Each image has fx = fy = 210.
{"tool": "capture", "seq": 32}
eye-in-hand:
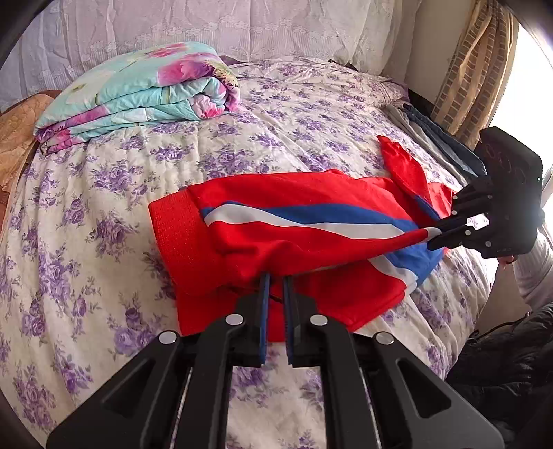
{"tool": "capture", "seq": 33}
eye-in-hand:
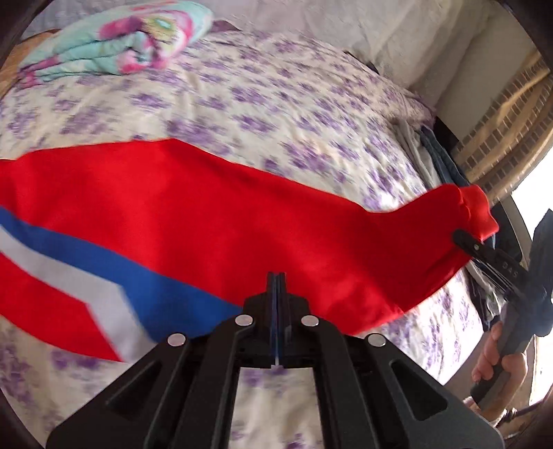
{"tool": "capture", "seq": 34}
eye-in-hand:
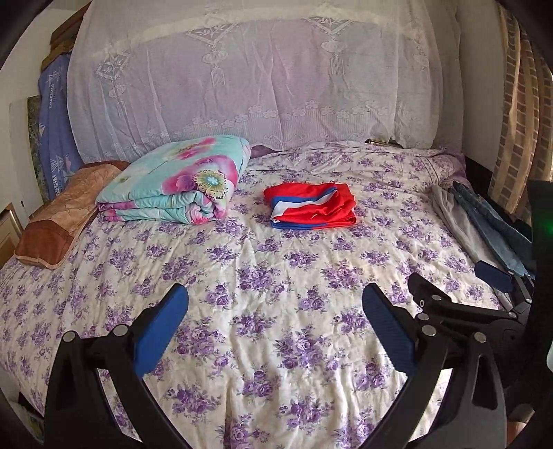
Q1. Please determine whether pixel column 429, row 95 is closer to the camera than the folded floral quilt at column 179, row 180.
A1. nope

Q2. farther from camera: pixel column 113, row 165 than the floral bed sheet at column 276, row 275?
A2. yep

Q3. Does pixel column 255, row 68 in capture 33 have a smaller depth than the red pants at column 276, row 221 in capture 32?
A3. nope

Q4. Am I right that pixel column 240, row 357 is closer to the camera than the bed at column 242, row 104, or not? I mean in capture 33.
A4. yep

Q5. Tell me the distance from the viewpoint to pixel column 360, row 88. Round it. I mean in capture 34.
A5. roughly 24 in

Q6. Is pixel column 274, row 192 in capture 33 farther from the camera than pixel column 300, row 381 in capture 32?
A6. yep

